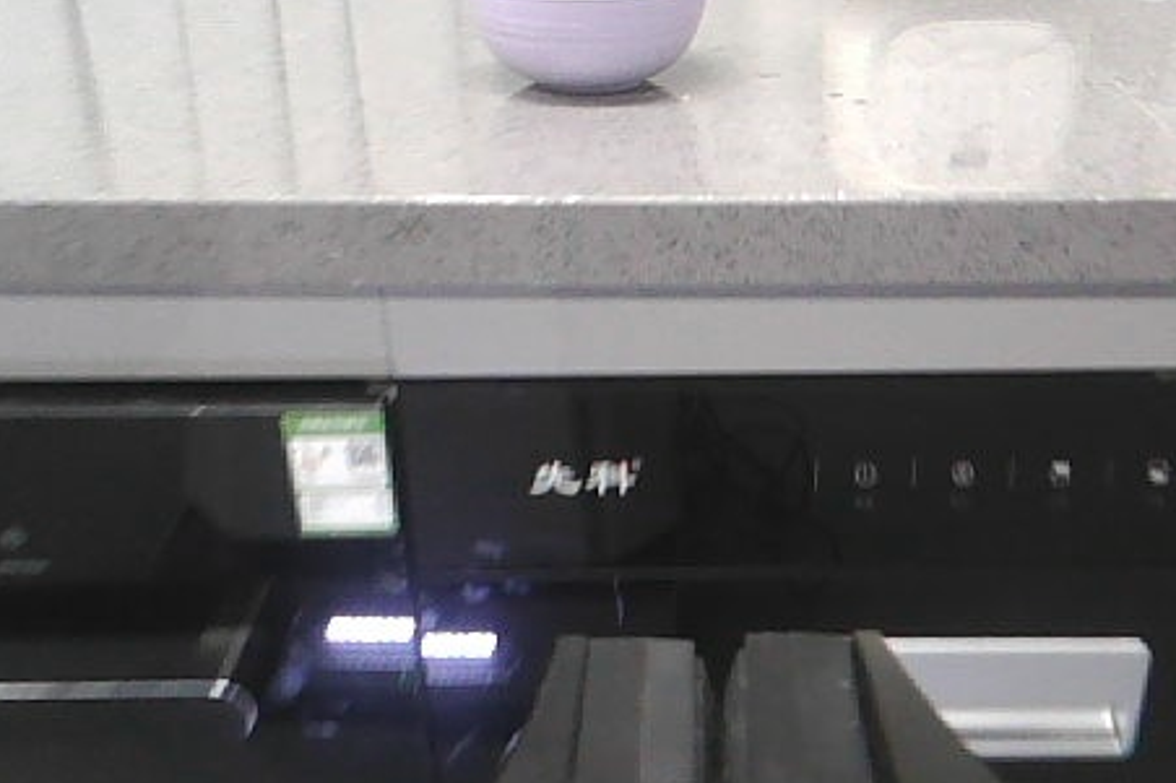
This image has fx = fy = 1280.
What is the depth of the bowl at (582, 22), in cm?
66.0
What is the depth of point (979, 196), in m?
0.551
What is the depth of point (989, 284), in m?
0.571
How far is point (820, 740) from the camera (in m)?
0.102
